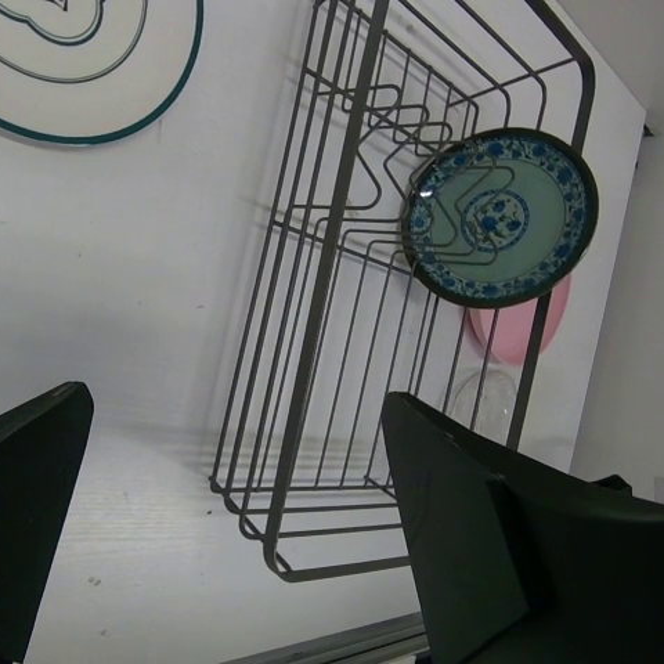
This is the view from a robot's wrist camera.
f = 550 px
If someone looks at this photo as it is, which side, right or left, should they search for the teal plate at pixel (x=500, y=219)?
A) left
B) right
B
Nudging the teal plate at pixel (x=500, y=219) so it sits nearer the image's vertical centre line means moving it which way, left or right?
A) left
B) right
A
